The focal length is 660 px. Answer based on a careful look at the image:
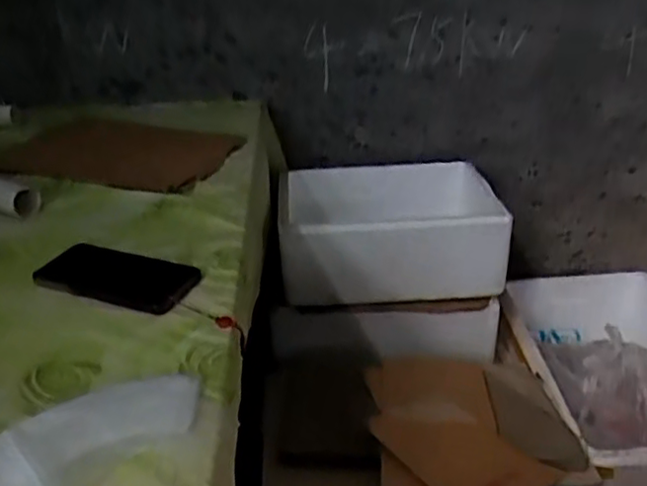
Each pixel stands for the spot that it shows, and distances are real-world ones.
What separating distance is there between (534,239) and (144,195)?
100.3cm

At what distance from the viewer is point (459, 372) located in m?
1.056

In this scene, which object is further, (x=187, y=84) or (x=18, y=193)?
(x=187, y=84)

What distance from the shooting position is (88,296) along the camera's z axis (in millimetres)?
649

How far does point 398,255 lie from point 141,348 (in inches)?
21.95

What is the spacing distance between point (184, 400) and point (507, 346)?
0.966 m

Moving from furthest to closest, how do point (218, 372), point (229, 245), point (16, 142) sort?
point (16, 142), point (229, 245), point (218, 372)

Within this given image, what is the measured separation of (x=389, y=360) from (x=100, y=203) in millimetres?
527

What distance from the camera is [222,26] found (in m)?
1.021

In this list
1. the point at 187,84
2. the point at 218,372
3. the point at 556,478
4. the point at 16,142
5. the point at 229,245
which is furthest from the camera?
the point at 187,84

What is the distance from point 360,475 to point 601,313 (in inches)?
33.35

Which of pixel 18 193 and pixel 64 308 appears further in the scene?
pixel 18 193

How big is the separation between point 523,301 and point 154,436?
113.1 cm

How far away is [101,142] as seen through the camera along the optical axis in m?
0.921

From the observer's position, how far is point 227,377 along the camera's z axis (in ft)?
1.831

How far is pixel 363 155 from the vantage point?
1.233 metres

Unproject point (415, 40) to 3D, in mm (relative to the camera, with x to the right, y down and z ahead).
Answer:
(150, -331, 1072)

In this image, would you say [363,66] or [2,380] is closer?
[2,380]

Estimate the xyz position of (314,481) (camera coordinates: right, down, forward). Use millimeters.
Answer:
(-11, 308, 849)

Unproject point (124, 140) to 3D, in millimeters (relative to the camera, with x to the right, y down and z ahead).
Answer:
(-276, -142, 912)

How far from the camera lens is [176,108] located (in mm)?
1115

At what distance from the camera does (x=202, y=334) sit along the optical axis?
598mm

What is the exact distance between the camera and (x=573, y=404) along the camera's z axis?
1.229m
